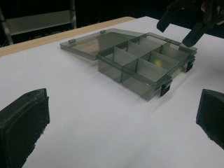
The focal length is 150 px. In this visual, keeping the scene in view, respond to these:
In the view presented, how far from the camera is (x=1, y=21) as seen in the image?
1.313 meters

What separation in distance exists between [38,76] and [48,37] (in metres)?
0.215

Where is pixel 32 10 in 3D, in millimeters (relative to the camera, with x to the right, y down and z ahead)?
(-837, -770, 1573)

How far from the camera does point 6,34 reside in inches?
54.62

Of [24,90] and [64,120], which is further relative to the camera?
[24,90]

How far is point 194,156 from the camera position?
0.193m

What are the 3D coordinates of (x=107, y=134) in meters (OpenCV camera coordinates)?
(-0.006, 0.069, 0.206)

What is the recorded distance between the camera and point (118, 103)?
0.255 metres

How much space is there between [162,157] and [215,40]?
20.10 inches

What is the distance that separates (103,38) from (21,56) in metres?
0.225

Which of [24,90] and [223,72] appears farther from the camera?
[223,72]

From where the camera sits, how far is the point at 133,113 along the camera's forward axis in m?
0.240

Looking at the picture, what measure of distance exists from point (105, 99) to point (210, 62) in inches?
12.09

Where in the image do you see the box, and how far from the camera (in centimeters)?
(143, 64), 29.1 centimeters

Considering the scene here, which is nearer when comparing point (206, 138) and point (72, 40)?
point (206, 138)

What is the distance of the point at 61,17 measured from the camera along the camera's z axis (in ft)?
5.630

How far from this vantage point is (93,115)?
23.0cm

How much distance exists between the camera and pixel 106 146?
0.193 metres
